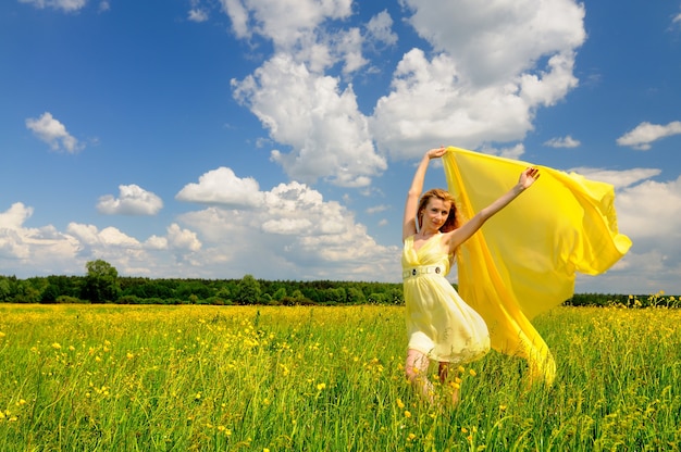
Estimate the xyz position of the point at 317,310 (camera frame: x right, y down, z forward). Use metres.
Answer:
(-0.71, 2.56, 16.34)

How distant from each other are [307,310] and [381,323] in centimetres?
585

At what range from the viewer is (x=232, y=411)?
4.18m

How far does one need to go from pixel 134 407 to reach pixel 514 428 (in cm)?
304

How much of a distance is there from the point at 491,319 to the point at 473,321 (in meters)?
1.04

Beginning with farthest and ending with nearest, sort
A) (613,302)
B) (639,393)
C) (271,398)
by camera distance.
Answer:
(613,302) > (639,393) > (271,398)

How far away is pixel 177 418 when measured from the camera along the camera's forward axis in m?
3.78

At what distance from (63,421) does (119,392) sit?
451 mm

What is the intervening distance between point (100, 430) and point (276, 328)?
7402 mm

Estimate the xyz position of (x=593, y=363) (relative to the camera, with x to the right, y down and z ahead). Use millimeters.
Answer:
(3187, 1734, 6793)

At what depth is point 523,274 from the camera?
623 centimetres

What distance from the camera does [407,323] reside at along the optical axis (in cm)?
541

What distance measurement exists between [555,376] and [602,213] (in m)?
1.91

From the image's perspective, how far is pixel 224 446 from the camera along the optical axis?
383cm

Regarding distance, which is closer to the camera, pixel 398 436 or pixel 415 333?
pixel 398 436

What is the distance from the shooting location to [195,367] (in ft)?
20.7

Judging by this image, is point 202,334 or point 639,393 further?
point 202,334

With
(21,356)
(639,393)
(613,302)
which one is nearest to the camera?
(639,393)

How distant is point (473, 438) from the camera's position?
10.9 feet

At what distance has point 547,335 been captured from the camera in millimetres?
10008

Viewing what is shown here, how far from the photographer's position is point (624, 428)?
347 centimetres

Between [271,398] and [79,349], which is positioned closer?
[271,398]

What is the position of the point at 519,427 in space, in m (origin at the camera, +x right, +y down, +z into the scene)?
(1.25, 1.41, 3.77)
